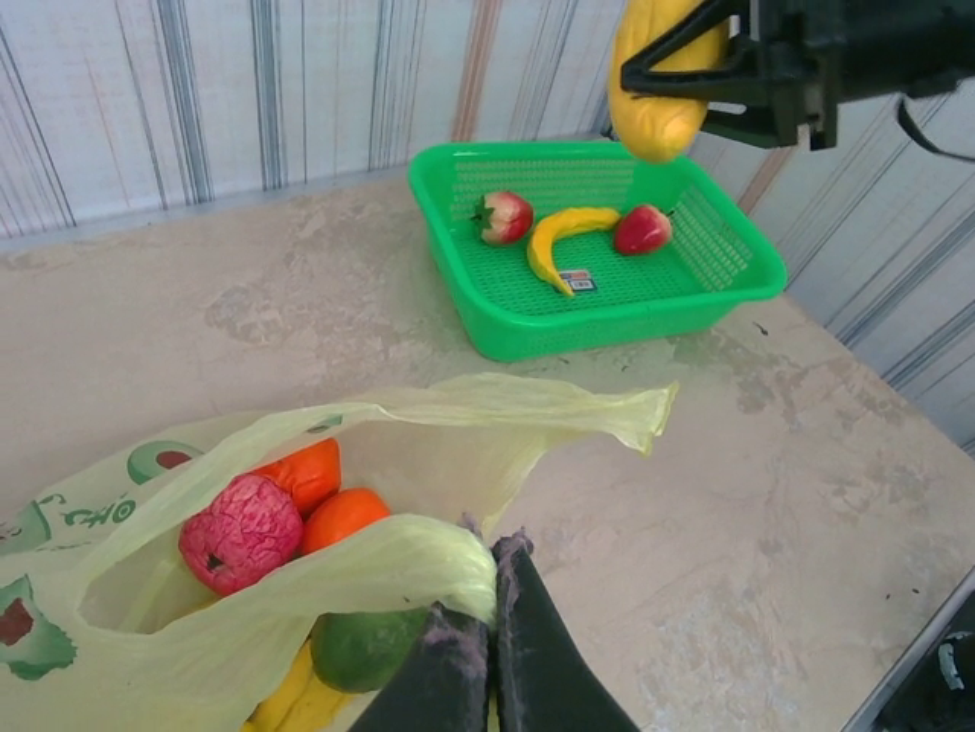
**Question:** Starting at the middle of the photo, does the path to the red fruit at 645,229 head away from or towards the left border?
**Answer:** Away from

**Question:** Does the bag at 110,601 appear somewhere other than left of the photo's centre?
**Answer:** No

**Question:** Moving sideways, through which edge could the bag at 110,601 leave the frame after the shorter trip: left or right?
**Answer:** Left

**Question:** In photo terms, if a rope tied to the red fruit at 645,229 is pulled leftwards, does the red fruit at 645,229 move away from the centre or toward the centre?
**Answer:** Toward the centre

